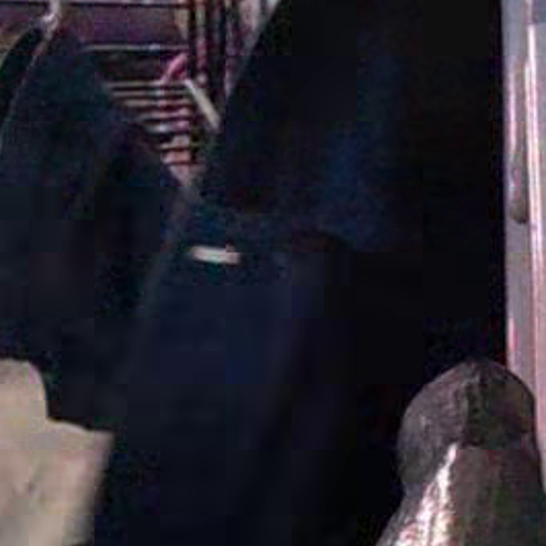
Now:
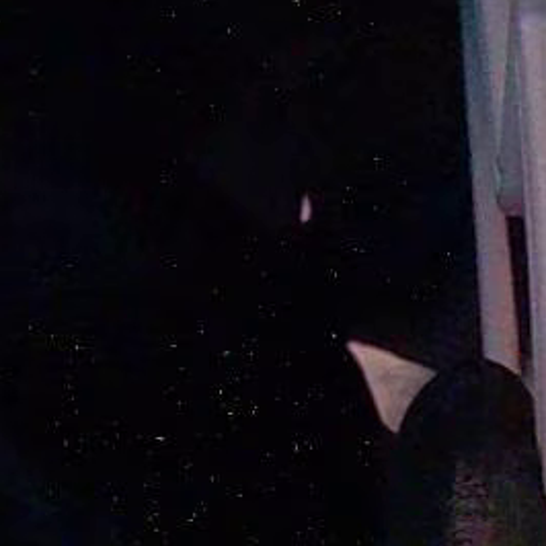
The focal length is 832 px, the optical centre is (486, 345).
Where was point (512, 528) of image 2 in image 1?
on the gripper
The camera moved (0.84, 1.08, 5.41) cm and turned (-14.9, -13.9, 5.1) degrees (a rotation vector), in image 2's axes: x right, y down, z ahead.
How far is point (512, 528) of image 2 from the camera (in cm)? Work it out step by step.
In image 1: it moves with the camera, so can't triangulate
Depth by eye ~ 6.4 cm
